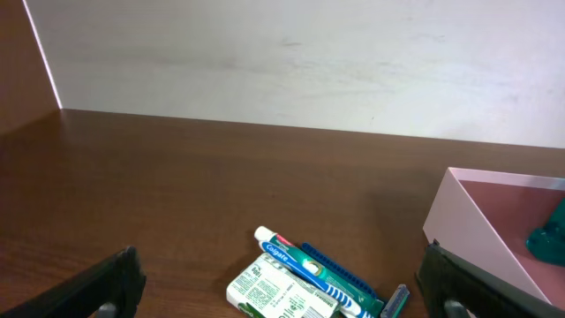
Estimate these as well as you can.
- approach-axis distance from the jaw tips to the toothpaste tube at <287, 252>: 15.1 cm
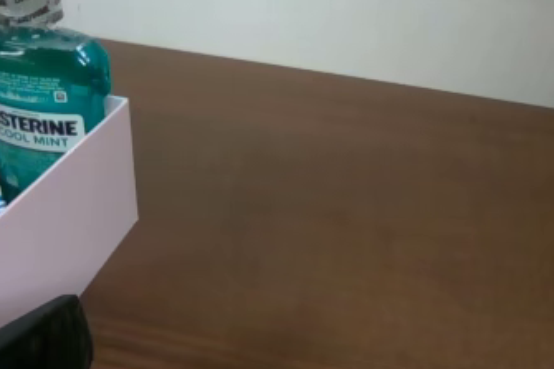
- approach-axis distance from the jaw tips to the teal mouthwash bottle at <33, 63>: 19.2 cm
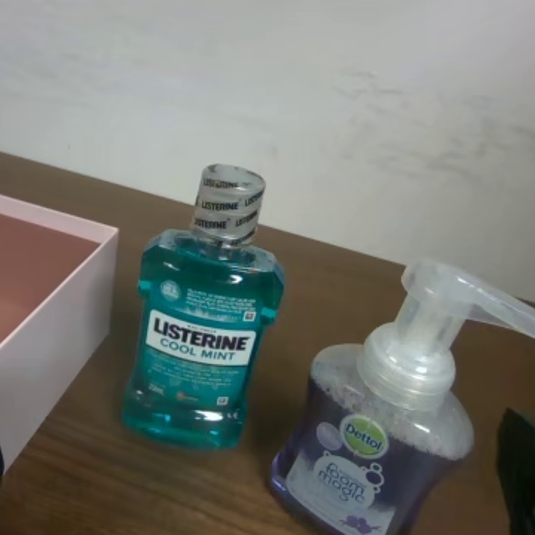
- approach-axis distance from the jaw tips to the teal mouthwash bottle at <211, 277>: 14.3 cm
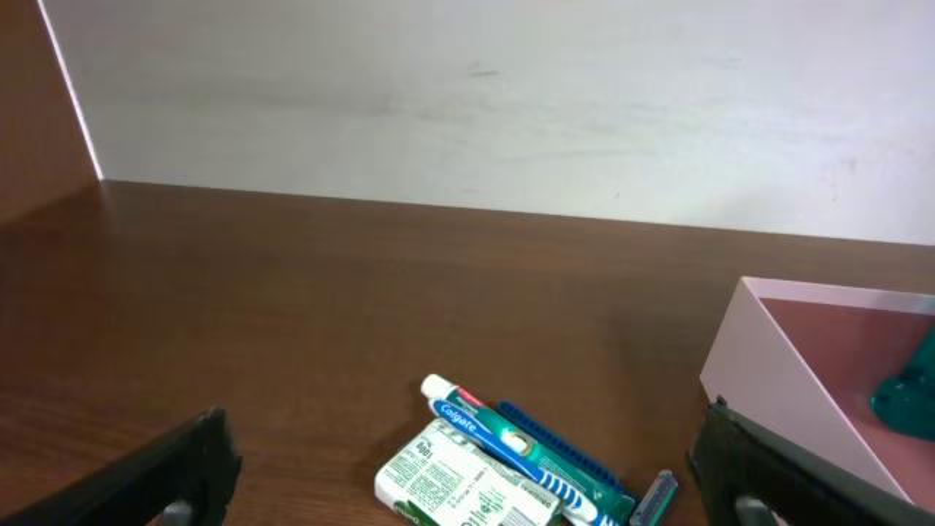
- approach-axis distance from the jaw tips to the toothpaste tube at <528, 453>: 12.9 cm
